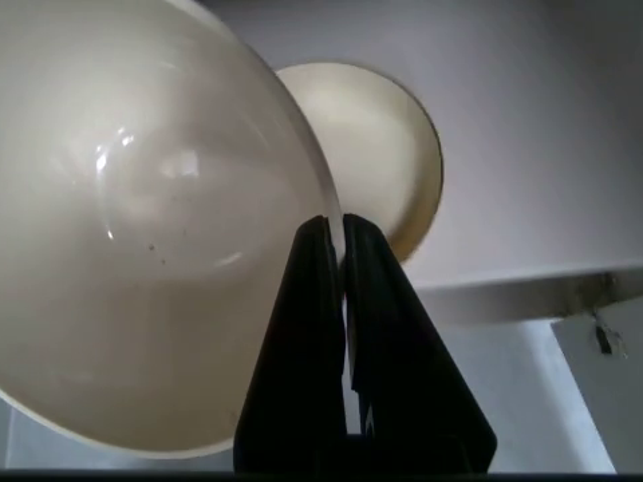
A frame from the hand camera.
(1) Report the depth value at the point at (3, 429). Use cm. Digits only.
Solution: 65.9
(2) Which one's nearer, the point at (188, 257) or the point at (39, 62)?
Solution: point at (39, 62)
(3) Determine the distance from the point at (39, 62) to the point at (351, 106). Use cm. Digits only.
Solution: 16.4
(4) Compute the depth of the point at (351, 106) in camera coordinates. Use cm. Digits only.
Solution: 26.0
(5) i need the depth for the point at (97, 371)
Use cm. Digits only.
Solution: 16.0
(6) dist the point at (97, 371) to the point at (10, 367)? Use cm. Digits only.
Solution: 2.8
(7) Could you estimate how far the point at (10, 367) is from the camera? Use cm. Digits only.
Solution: 15.0
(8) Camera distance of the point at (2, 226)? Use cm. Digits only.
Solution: 15.8
